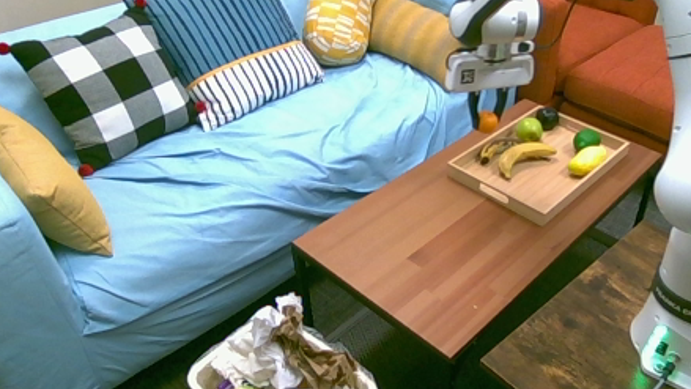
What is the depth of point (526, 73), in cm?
137.0
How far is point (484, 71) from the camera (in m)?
1.332
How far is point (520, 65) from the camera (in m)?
1.358
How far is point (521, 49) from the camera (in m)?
1.321
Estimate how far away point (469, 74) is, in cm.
132.2
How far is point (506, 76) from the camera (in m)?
1.355
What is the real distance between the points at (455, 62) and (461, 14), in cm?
16.6
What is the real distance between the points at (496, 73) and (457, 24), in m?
0.214
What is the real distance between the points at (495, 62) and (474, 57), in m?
0.044
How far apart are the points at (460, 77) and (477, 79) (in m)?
0.042
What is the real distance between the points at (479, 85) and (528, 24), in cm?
20.3
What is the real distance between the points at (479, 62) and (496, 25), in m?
0.162
